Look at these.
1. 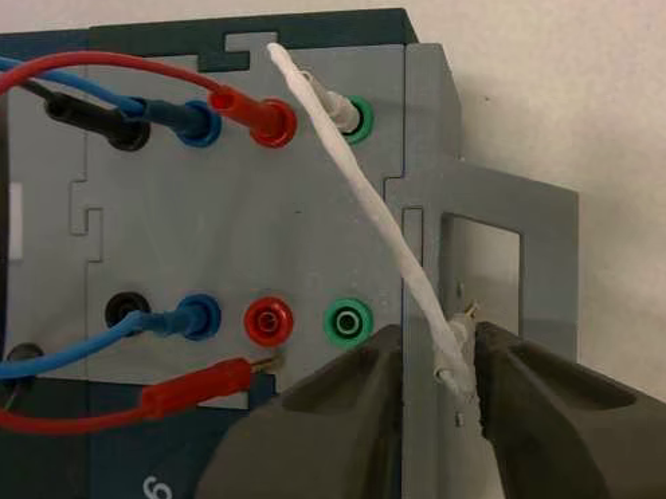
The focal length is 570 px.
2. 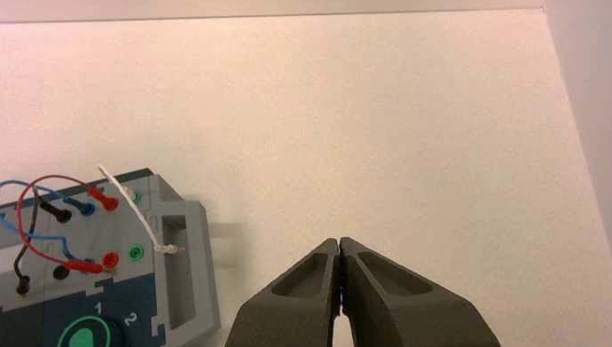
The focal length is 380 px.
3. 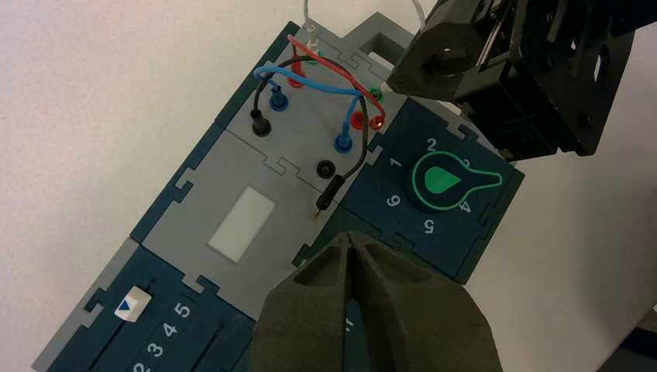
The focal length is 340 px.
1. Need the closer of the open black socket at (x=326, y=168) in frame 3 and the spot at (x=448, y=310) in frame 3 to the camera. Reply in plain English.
That's the spot at (x=448, y=310) in frame 3.
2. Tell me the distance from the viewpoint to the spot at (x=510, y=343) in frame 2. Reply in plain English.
Around 13.7in.
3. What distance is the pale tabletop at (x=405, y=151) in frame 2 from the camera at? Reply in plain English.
It's about 18.0in away.
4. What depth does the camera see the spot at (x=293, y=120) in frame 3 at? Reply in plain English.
About 9.8in from the camera.
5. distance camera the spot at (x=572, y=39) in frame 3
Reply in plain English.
Maybe 4.2in.
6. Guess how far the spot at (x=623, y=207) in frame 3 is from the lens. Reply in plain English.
Around 14.0in.
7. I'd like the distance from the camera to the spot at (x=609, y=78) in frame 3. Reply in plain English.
About 4.6in from the camera.
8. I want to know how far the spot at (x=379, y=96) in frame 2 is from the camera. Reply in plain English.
That's 19.6in.
